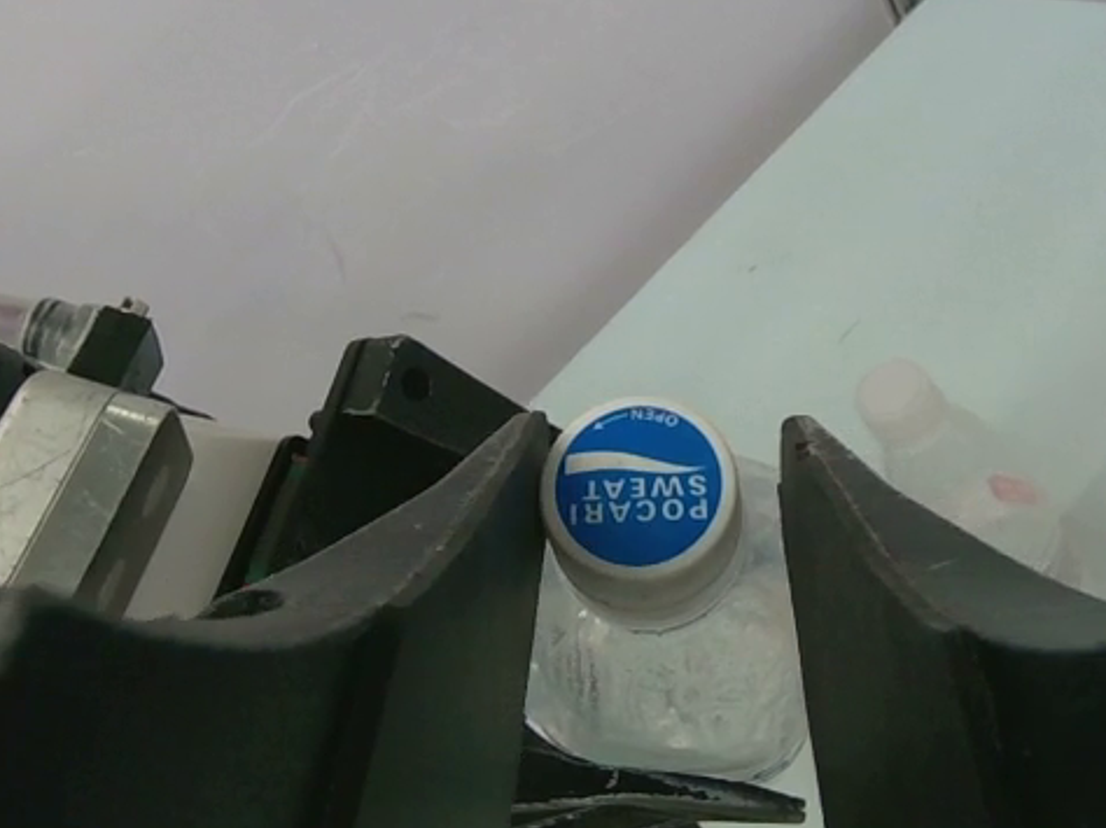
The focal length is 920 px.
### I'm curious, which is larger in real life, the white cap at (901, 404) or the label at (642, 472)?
white cap

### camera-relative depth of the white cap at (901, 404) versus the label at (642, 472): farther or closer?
farther

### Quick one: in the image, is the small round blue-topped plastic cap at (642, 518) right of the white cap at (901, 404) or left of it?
left

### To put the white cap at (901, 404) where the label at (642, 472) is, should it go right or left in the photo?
left

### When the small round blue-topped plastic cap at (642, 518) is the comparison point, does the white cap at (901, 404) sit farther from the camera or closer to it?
farther

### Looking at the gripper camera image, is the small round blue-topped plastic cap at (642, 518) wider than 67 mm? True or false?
False.

